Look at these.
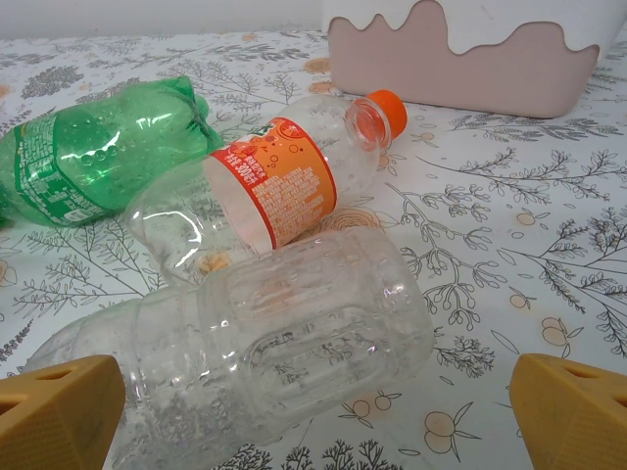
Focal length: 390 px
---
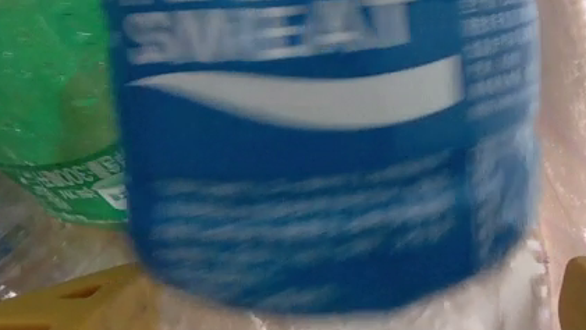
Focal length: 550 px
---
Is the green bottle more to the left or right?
left
